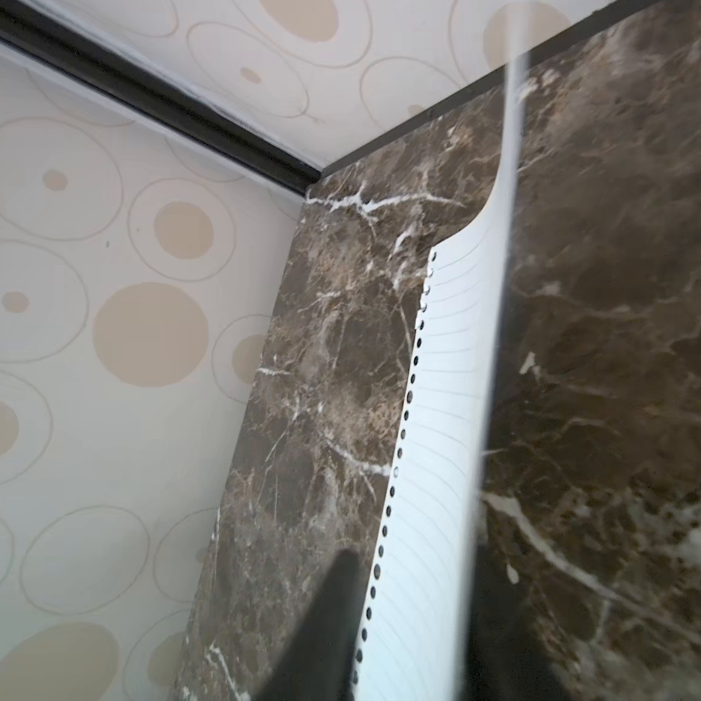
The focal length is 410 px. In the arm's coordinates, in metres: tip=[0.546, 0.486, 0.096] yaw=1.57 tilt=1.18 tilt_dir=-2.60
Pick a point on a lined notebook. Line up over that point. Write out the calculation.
Lined notebook: pixel (434, 472)
Where the gripper would land: (580, 563)
Offset right in the image ≈ -0.068 m
Offset up in the image ≈ 0.035 m
Image right, in the arm's axes = (cos(yaw), sin(yaw)) = (cos(1.57), sin(1.57)) = (0.001, 1.000)
Image up, in the arm's axes = (-sin(yaw), cos(yaw)) = (-1.000, 0.001)
Move = offset right × image right + offset up × image up = -0.068 × (0.001, 1.000) + 0.035 × (-1.000, 0.001) = (-0.035, -0.068) m
Target = tip + move = (0.546, 0.486) + (-0.035, -0.068) = (0.511, 0.418) m
Distance to move = √((-0.035)² + (-0.068)²) = 0.076 m
Lined up already (within 0.02 m)? 0.076 ≥ 0.02, so no
